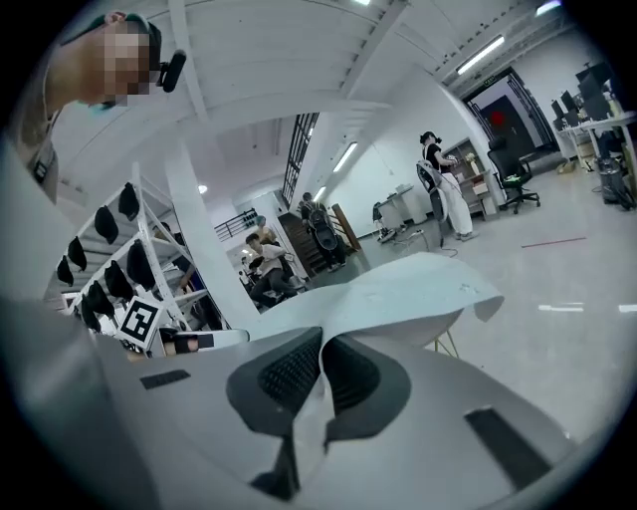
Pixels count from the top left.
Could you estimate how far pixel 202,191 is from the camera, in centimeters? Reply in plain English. Maybe 533cm.
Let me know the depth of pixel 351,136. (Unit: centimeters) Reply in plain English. 325cm from the camera.
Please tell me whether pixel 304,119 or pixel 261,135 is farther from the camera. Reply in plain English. Pixel 261,135, I'd say.
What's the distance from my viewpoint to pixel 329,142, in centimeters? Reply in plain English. The camera is 295cm from pixel 329,142.
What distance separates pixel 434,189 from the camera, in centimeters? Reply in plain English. Roughly 163cm from the viewpoint.
